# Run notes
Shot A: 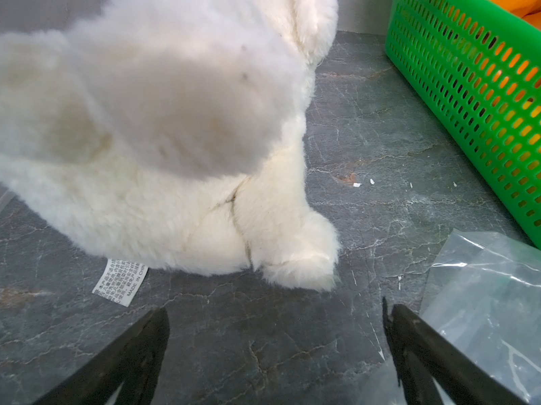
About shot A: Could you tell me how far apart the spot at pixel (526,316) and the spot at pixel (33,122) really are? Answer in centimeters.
As the crow flies, the spot at pixel (526,316) to the spot at pixel (33,122) is 25.5 cm.
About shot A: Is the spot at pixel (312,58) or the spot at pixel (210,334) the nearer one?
Comparing the spot at pixel (312,58) and the spot at pixel (210,334), the smaller distance from the camera belongs to the spot at pixel (210,334).
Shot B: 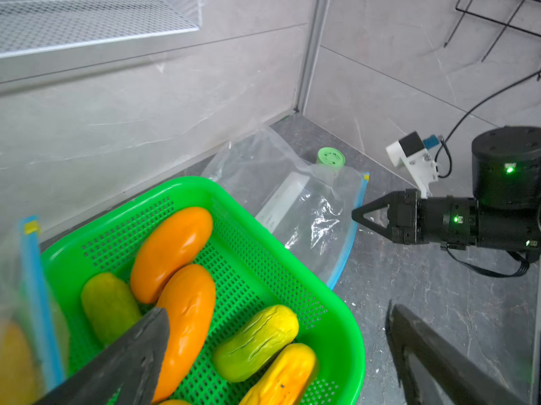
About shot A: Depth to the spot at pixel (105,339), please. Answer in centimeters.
The picture puts the spot at pixel (105,339) at a depth of 13.4 cm.
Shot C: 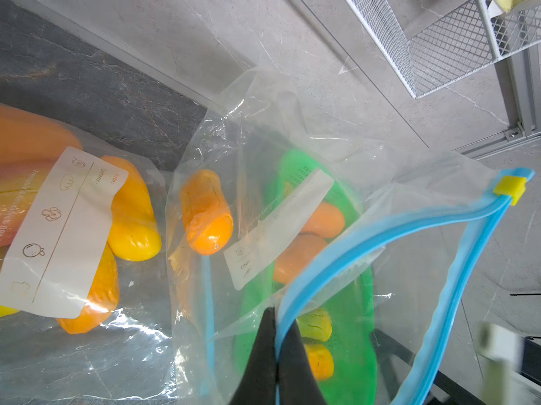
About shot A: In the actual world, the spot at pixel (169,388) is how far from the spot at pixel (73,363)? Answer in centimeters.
The spot at pixel (169,388) and the spot at pixel (73,363) are 5.4 cm apart.
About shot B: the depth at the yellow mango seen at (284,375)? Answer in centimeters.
The picture puts the yellow mango seen at (284,375) at a depth of 28.3 cm.
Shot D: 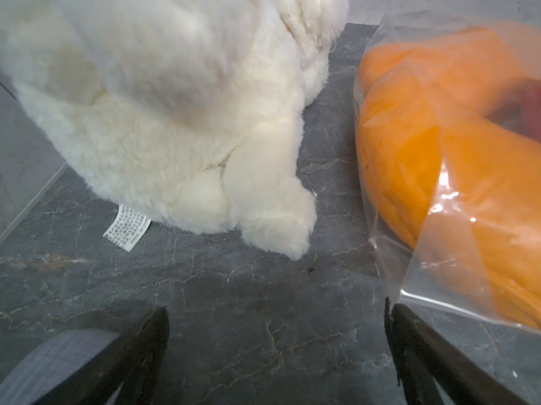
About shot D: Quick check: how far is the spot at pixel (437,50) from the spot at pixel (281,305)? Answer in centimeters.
The 3D distance between the spot at pixel (437,50) and the spot at pixel (281,305) comes to 19.4 cm.
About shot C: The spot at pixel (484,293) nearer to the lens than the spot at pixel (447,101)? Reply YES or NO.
NO
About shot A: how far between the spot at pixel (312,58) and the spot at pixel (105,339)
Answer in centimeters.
Straight-line distance, the spot at pixel (312,58) to the spot at pixel (105,339): 21.3 cm.
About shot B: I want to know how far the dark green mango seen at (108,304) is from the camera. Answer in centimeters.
The camera depth at the dark green mango seen at (108,304) is 30.8 cm.
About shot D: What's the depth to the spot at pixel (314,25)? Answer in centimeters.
The spot at pixel (314,25) is at a depth of 15.9 cm.
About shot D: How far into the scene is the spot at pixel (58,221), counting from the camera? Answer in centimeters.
The spot at pixel (58,221) lies at roughly 17.6 cm from the camera.
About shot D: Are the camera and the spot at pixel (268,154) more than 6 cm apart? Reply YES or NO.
YES
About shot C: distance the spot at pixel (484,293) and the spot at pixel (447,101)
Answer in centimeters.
The estimated distance from the spot at pixel (447,101) to the spot at pixel (484,293) is 44.2 cm.
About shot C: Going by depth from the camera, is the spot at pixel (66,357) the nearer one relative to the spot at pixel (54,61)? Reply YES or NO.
YES
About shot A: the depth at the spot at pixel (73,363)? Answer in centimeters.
From the lens, the spot at pixel (73,363) is about 12.8 cm away.
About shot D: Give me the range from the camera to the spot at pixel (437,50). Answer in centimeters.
From where the picture was taken, the spot at pixel (437,50) is about 15.2 cm away.
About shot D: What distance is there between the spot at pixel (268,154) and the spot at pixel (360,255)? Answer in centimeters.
The distance separating the spot at pixel (268,154) and the spot at pixel (360,255) is roughly 8.6 cm.
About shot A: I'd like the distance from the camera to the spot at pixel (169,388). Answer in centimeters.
In camera coordinates, the spot at pixel (169,388) has a depth of 12.3 cm.
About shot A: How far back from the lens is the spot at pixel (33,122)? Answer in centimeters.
The range from the camera to the spot at pixel (33,122) is 6.7 cm.
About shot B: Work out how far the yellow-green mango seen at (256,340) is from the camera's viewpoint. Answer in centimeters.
The camera depth at the yellow-green mango seen at (256,340) is 30.1 cm.
